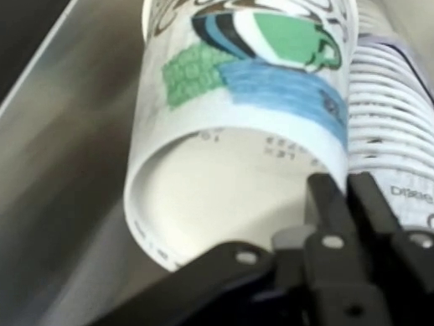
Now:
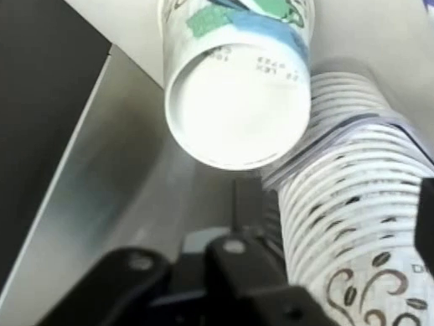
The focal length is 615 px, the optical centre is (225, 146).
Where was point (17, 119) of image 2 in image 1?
out of view
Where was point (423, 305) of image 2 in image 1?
hidden
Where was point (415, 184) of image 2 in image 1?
[405, 110]
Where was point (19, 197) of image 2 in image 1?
out of view
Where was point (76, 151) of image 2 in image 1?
[63, 33]
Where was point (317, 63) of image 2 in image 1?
out of view
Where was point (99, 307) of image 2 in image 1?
on the gripper
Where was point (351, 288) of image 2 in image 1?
hidden
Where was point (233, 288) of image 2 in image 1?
on the gripper
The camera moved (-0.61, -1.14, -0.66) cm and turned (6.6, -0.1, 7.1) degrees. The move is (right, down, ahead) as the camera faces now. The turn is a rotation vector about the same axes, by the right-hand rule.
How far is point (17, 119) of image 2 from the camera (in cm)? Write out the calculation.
Match in image 1: out of view, so can't triangulate
Depth ≈ 25.9 cm
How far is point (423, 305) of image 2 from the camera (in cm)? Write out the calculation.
Match in image 1: hidden, so can't triangulate
Depth ≈ 20.2 cm
